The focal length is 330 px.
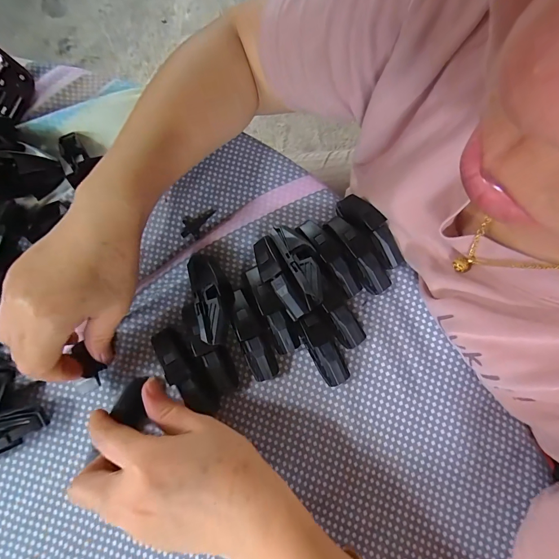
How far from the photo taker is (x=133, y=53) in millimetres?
1299

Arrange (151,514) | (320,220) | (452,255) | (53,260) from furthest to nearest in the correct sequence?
(320,220) > (452,255) > (53,260) > (151,514)

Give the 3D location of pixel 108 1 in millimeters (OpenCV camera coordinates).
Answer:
(-728, -1178, 1417)

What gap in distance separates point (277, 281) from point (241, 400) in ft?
0.319

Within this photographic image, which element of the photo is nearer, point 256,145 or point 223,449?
point 223,449

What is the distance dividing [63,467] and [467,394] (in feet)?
1.011

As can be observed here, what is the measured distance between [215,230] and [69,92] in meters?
0.204

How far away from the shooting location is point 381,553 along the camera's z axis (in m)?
0.234

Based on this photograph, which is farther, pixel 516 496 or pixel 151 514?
pixel 516 496

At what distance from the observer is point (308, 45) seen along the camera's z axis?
0.800 ft

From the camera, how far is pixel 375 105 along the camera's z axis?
0.236 metres

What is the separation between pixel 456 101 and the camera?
0.200m

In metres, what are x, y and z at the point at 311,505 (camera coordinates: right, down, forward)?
(0.023, 0.162, 0.240)

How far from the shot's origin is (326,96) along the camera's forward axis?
26.6 cm

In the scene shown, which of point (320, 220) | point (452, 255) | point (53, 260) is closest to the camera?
point (53, 260)

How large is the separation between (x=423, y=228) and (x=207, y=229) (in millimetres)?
173

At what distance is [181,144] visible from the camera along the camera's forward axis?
0.840 ft

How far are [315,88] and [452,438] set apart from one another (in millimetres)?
290

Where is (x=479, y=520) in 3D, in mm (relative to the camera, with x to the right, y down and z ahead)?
(144, 174, 239)

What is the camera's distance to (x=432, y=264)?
246mm

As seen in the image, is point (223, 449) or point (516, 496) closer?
point (223, 449)

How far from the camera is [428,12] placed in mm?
183

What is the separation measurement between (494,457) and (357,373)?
11.8 centimetres
